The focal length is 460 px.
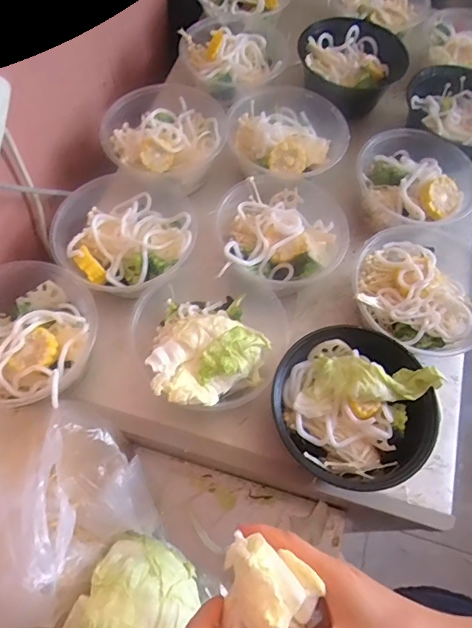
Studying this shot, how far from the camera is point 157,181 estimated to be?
1.988ft

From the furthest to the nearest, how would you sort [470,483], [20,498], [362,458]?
1. [470,483]
2. [362,458]
3. [20,498]

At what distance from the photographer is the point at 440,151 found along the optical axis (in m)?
0.667

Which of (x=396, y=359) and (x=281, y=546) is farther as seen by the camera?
(x=396, y=359)

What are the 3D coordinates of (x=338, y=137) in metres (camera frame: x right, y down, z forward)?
(0.146, -0.254, 0.664)

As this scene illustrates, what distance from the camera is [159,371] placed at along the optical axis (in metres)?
0.465

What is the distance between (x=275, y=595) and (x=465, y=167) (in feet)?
1.966

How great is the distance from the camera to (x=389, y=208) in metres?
0.619

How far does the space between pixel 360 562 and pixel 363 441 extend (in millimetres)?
1001

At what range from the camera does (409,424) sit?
0.489m

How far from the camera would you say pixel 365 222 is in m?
0.667

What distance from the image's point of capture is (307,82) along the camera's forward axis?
30.98 inches

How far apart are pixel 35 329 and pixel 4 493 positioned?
173 millimetres

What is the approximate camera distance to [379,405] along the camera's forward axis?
484 mm

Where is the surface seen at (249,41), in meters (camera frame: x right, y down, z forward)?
(0.021, -0.433, 0.734)

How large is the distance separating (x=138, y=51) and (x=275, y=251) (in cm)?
48.4

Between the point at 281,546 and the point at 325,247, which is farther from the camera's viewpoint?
the point at 325,247

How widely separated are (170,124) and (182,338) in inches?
12.96

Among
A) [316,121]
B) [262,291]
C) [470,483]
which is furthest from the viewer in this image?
[470,483]

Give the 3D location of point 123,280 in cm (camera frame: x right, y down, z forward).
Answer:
(-13.7, -4.1, 56.3)

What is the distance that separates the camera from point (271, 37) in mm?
800

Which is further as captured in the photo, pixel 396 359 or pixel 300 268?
pixel 300 268

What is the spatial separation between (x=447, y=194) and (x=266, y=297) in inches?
11.72
